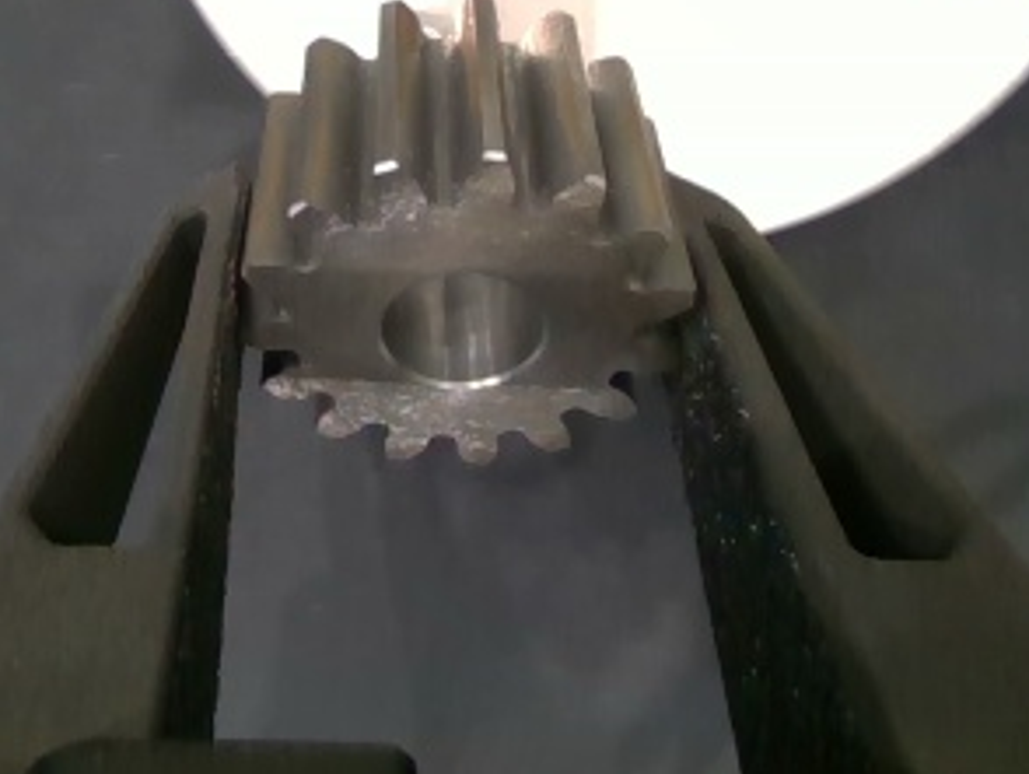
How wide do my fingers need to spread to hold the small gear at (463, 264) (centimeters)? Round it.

About 4cm

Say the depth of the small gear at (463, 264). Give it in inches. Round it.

About 4in

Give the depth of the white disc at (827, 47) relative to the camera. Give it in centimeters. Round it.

About 16cm

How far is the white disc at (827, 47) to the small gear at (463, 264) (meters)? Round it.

About 0.08m

